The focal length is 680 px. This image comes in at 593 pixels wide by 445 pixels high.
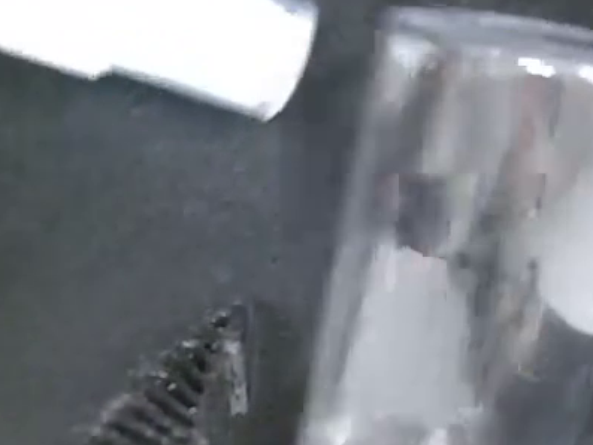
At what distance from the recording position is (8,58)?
0.358 ft

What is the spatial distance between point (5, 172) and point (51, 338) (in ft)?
0.104

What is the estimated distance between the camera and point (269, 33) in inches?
4.14

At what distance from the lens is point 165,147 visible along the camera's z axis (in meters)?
0.114

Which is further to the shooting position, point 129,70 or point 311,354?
point 311,354

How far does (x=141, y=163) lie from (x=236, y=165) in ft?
0.052

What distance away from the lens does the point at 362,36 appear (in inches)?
4.20

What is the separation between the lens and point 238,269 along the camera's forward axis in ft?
0.400

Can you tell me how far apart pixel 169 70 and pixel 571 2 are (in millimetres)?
63

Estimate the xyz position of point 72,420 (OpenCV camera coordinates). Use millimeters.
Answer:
(-44, 39, 133)

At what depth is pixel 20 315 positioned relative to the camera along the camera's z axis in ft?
0.410

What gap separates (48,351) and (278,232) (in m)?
0.049

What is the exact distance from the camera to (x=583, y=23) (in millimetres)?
106

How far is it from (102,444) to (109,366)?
36mm

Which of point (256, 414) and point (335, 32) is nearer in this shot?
point (335, 32)

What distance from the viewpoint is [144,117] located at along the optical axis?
0.367 feet

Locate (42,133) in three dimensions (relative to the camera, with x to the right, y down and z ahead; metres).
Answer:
(-0.041, -0.015, 0.113)

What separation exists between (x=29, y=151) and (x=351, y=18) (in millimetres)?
57

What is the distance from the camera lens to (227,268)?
0.399 feet

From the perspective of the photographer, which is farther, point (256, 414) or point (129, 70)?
point (256, 414)

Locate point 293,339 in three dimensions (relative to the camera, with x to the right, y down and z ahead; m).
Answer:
(-0.001, 0.022, 0.127)
